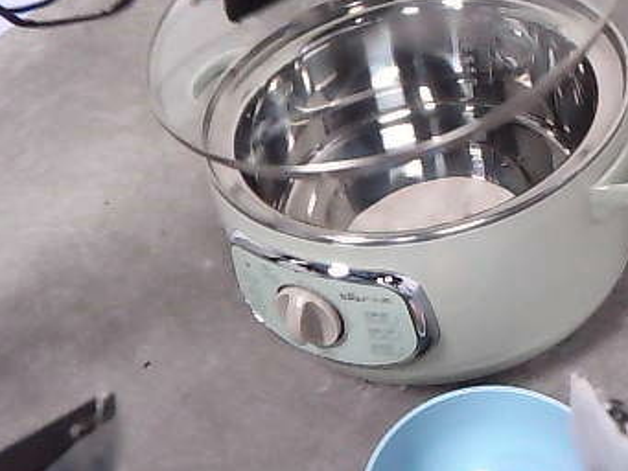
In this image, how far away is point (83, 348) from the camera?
0.57m

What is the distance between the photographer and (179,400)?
0.52 m

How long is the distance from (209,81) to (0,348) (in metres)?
0.24

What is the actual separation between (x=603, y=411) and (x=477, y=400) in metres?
0.29

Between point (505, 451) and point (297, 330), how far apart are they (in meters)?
0.12

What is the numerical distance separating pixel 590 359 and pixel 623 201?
0.375ft

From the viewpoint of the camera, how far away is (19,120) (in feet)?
2.60

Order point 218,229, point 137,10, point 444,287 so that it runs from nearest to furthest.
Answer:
point 444,287 → point 218,229 → point 137,10

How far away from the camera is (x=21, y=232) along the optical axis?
0.67m

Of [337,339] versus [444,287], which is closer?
[444,287]

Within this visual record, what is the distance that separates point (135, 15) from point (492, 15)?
501 millimetres

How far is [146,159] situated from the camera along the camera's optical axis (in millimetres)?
702

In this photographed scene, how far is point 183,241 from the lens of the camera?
0.62 m

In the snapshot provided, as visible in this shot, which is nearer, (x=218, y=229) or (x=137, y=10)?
(x=218, y=229)

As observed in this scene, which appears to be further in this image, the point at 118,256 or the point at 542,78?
the point at 118,256

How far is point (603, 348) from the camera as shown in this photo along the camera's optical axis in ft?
1.53

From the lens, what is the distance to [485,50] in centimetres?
50.7

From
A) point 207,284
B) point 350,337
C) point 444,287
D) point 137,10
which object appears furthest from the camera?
point 137,10

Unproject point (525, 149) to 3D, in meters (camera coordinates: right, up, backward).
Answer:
(0.136, 0.055, -0.529)

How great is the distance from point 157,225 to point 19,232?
0.392ft

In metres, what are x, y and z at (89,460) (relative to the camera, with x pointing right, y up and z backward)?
(-0.030, -0.031, -0.114)

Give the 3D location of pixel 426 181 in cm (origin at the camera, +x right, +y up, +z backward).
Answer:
(7.7, 3.7, -56.2)

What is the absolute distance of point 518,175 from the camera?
536 millimetres
